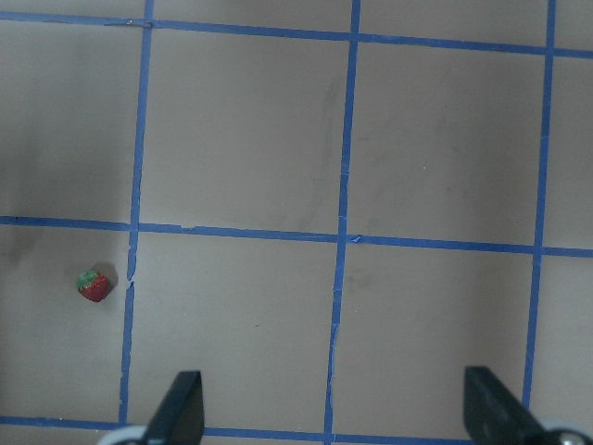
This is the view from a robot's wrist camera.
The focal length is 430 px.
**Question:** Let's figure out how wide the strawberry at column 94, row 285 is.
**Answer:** 3.6 cm

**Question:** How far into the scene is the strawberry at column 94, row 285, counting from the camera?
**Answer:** 47.3 cm

